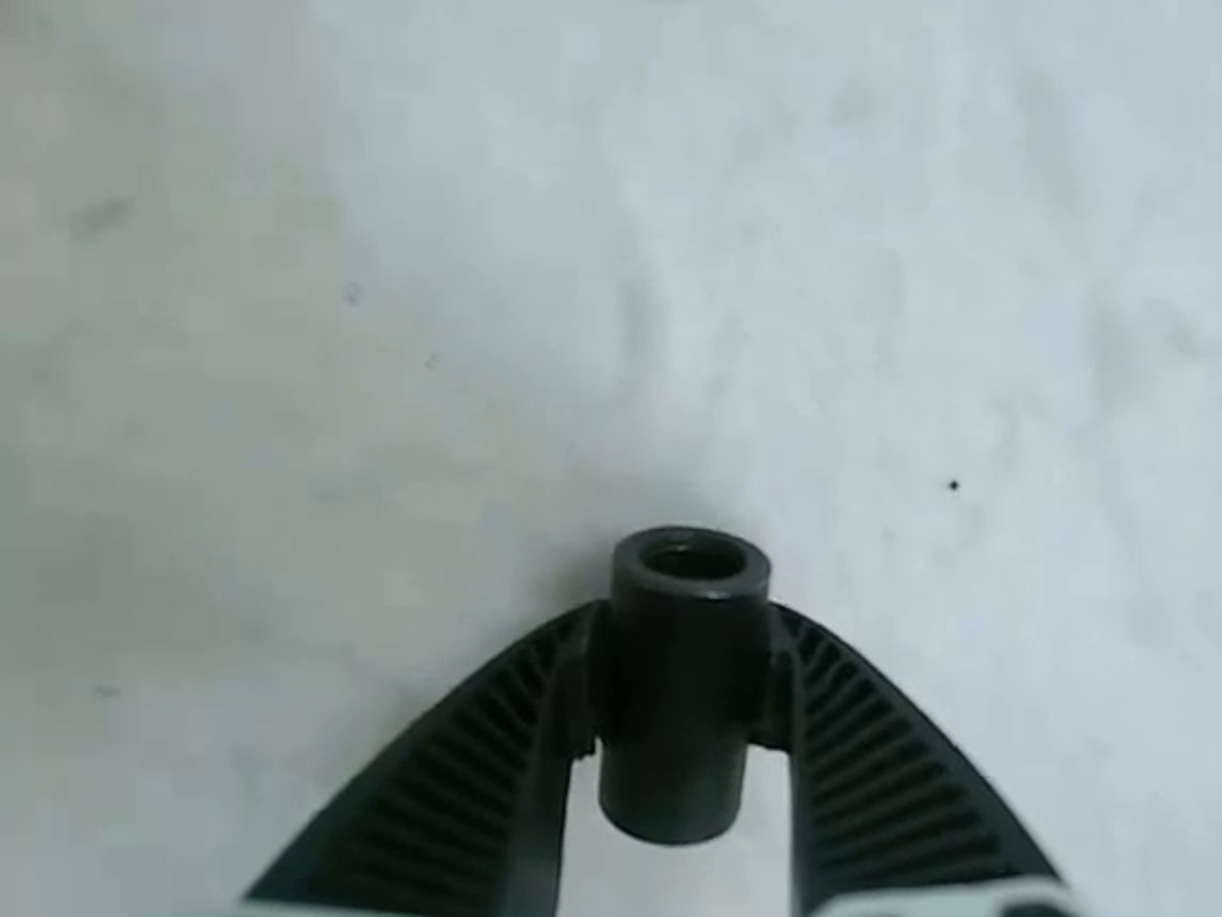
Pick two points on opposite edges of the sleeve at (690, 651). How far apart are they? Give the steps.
True size ≈ 4.1 cm
Opposite edges: (679, 846), (698, 529)
Apparent size = √((698 − 679)² + (846 − 529)²) = 318 px
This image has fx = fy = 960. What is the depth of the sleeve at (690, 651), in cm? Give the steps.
Depth = focal length × true size / apparent size = 960 × 4.1 / 318 = 12.4 cm
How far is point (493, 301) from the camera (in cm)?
12.6
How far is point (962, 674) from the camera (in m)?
0.146
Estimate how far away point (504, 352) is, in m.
0.128
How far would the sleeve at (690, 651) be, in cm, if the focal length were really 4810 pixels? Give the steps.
Depth = focal length × true size / apparent size = 4810 × 4.1 / 318 = 62.0 cm
